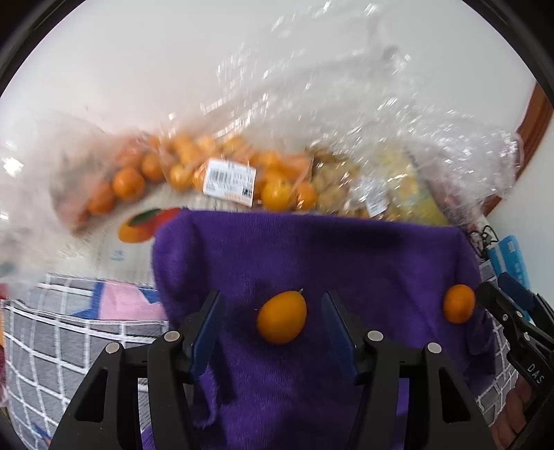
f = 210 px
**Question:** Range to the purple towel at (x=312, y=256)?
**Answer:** Estimated at 7.3 in.

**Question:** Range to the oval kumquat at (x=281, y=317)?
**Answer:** Estimated at 5.3 in.

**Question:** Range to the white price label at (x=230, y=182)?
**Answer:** Estimated at 7.8 in.

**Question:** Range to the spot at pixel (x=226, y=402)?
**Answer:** Estimated at 4.6 in.

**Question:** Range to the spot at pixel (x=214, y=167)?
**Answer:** Estimated at 7.8 in.

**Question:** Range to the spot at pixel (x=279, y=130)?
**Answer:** Estimated at 7.7 in.

